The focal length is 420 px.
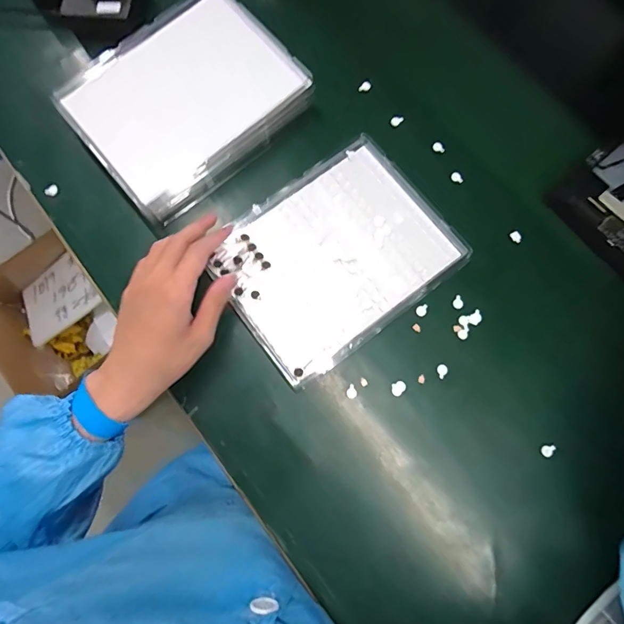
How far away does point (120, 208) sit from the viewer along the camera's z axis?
16.33 inches

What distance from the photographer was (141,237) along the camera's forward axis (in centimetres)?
42.2

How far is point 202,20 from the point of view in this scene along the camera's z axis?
45.4 centimetres

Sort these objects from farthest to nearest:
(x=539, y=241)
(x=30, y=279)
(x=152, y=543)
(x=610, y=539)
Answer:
(x=30, y=279) > (x=539, y=241) > (x=610, y=539) > (x=152, y=543)

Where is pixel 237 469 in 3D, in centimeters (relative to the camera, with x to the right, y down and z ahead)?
(-6.7, 14.1, 37.8)

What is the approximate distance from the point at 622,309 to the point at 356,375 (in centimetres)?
25.9

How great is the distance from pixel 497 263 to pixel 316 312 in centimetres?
18.5

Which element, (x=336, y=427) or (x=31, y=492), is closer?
(x=31, y=492)

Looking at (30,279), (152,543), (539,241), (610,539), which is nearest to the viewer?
(152,543)

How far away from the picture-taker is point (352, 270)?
16.11 inches

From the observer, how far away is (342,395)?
0.390 meters

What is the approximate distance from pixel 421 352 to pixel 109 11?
491 mm

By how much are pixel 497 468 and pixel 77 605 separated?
32.7cm

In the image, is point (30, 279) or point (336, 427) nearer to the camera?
point (336, 427)

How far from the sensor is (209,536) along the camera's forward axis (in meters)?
0.338

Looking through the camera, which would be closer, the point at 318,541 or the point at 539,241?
the point at 318,541

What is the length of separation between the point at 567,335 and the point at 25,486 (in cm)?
46.8

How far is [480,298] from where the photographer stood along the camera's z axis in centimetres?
41.0

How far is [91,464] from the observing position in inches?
13.05

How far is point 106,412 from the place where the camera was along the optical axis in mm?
329

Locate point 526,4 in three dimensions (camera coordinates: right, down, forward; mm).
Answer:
(597, -857, 1180)

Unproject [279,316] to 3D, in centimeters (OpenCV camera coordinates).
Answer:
(-3.1, 0.4, 40.2)

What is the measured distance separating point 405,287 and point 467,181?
0.458ft
